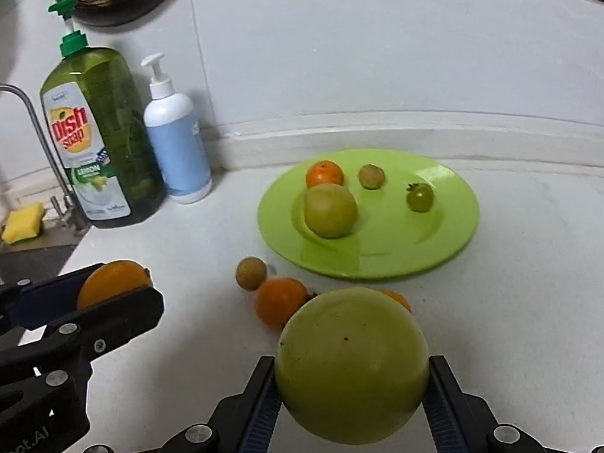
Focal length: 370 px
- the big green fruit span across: 45 mm
